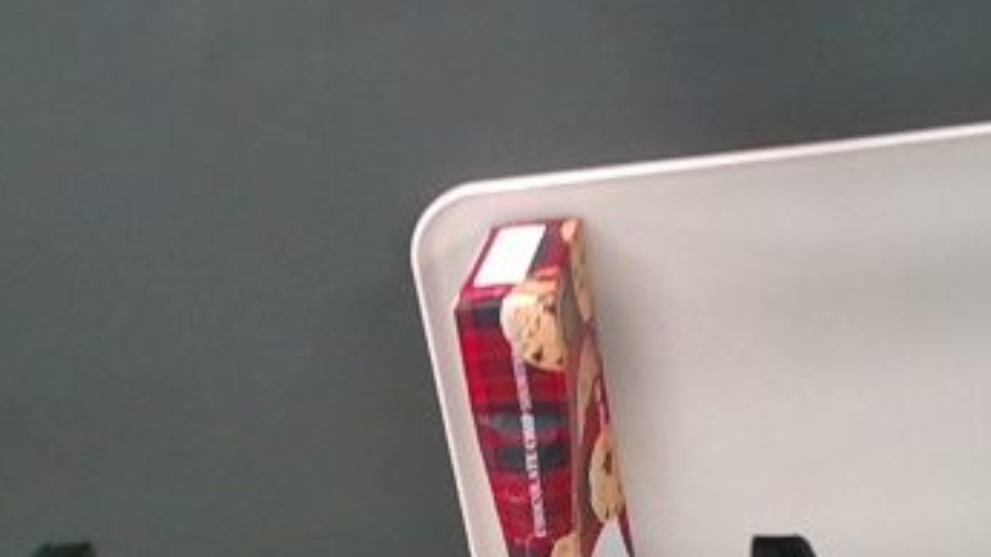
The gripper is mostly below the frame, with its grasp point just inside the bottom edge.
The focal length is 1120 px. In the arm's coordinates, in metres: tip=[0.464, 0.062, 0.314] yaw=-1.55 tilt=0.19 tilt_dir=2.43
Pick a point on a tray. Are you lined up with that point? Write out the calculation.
Tray: at (952, 374)
Spot straight below the gripper: (564, 76)
Error right in the image: about 0.174 m
Error up in the image: about -0.131 m
Image right, in the arm's axes = (cos(yaw), sin(yaw)) = (cos(-1.55), sin(-1.55)) = (0.021, -1.000)
Image up, in the arm's axes = (-sin(yaw), cos(yaw)) = (1.000, 0.021)
Move = error right * image right + error up * image up = 0.174 * (0.021, -1.000) + (-0.131) * (1.000, 0.021) = (-0.127, -0.177) m
Target = tip + move = (0.464, 0.062) + (-0.127, -0.177) = (0.337, -0.115) m
Distance to move = sqrt((-0.127)^2 + (-0.177)^2) = 0.218 m
Lined up (within 0.02 m)? 0.218 >= 0.02, so no
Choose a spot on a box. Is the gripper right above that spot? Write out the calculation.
Box: at (555, 535)
Spot straight below the gripper: (564, 76)
Error right in the image: about 0.003 m
Error up in the image: about -0.169 m
Image right, in the arm's axes = (cos(yaw), sin(yaw)) = (cos(-1.55), sin(-1.55)) = (0.021, -1.000)
Image up, in the arm's axes = (-sin(yaw), cos(yaw)) = (1.000, 0.021)
Move = error right * image right + error up * image up = 0.003 * (0.021, -1.000) + (-0.169) * (1.000, 0.021) = (-0.169, -0.007) m
Target = tip + move = (0.464, 0.062) + (-0.169, -0.007) = (0.295, 0.055) m
Distance to move = sqrt((-0.169)^2 + (-0.007)^2) = 0.169 m
Lined up (within 0.02 m)? 0.169 >= 0.02, so no
